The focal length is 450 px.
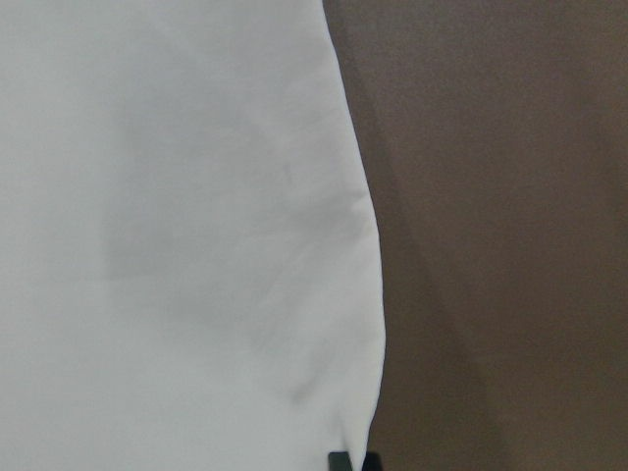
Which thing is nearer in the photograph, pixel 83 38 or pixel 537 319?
pixel 537 319

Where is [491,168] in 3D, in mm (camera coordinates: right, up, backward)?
(71, 27, -184)

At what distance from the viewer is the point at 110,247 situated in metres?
0.198

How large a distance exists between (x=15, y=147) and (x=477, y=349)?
21.6 cm

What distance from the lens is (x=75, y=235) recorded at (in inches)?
7.82

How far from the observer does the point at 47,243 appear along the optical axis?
0.199 meters

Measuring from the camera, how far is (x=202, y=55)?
198 mm

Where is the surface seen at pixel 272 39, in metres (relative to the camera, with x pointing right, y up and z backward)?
(-0.018, 0.084, -0.195)

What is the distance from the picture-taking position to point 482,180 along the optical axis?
0.184 meters

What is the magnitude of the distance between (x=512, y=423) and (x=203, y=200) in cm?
15.4

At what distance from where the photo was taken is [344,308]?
0.594 feet

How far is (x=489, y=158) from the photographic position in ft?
0.604

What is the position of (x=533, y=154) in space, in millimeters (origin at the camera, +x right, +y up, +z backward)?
(88, 32, -182)

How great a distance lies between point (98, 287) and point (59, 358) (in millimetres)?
36

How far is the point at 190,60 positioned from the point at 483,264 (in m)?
0.151

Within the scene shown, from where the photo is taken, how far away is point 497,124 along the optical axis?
0.184m

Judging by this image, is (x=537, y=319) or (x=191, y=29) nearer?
(x=537, y=319)

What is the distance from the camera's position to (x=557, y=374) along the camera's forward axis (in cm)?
17.6

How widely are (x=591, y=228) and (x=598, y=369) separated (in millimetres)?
55

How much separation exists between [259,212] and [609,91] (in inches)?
5.89
